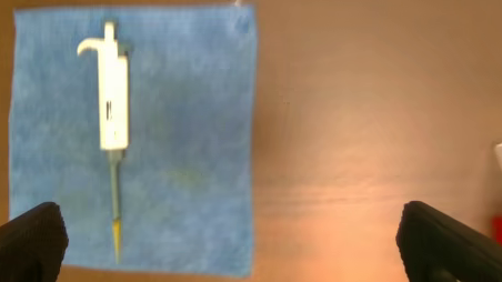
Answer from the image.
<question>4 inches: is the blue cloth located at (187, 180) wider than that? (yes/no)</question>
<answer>yes</answer>
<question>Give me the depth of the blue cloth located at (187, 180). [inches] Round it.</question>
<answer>16 inches</answer>
